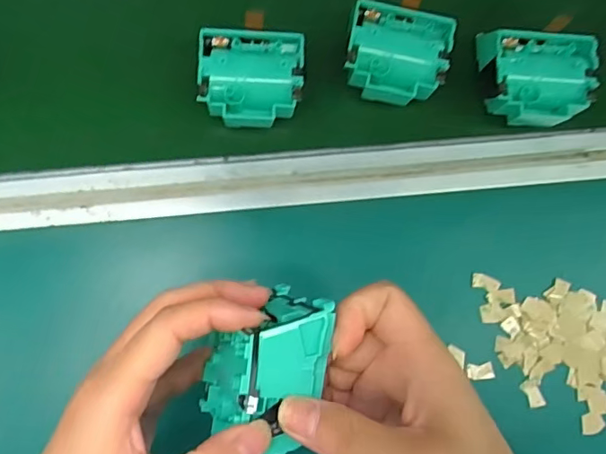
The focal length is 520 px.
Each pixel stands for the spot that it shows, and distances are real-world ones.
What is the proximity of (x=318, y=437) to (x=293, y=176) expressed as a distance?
0.713ft

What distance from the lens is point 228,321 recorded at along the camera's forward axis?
23.1cm

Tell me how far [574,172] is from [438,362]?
0.26 m

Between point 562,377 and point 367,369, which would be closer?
point 367,369

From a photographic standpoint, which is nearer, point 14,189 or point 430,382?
point 430,382

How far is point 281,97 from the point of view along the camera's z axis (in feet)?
1.21

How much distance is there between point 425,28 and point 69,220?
0.29 meters

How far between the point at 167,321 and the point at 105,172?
198 mm

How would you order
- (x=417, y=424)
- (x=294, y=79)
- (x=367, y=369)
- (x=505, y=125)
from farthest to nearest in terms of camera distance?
(x=505, y=125) → (x=294, y=79) → (x=367, y=369) → (x=417, y=424)

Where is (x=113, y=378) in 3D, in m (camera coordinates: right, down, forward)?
(-0.079, 0.063, 0.215)

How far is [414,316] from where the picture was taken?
23.5cm

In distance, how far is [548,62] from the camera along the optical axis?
1.283 feet

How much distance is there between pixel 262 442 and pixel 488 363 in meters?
0.23

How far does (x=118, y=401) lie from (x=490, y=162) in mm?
316

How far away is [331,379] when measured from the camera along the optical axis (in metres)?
0.26

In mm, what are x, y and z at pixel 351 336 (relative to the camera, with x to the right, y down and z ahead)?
(21, 48, 233)

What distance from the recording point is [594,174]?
0.41m

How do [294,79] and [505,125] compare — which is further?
[505,125]

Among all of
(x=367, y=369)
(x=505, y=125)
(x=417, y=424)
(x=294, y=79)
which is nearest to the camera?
(x=417, y=424)

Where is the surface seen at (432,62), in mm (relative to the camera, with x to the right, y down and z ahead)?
(91, -117, 378)

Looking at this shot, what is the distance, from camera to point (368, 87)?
0.39 metres

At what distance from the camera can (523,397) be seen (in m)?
0.38

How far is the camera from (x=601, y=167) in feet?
1.35
